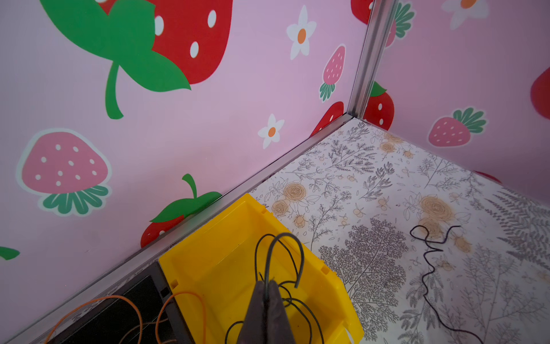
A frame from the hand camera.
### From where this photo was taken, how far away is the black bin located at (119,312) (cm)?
That's 18.6 centimetres.

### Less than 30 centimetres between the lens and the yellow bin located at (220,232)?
Yes.

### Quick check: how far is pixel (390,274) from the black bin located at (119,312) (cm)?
Approximately 30.9 centimetres.

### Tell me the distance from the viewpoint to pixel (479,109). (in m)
About 0.342 metres from the camera.

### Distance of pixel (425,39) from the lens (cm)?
Roughly 35.4 centimetres.

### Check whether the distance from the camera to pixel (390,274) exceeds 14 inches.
No.

